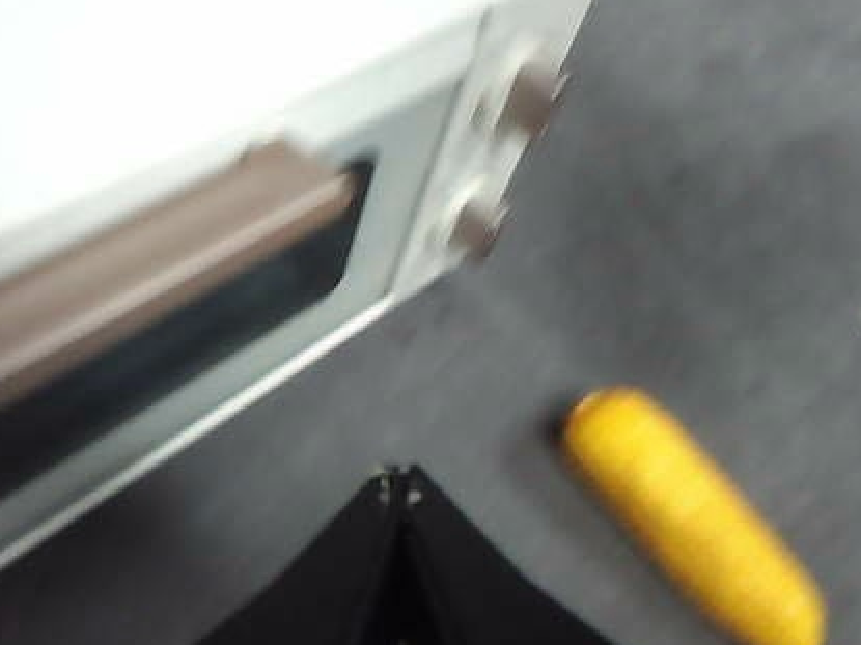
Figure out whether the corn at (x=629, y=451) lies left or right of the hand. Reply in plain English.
In the photo, the corn at (x=629, y=451) is found to the right of the gripper.
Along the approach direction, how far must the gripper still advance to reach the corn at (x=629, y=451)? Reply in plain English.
In the gripper's forward direction, the gap from the tips to the corn at (x=629, y=451) measures 25.1 centimetres.
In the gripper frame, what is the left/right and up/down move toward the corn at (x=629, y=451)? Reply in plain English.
In the tool frame, pointing the fingers straight at the corn at (x=629, y=451) calls for a shift of 9.7 centimetres to the right and 12.7 centimetres down.
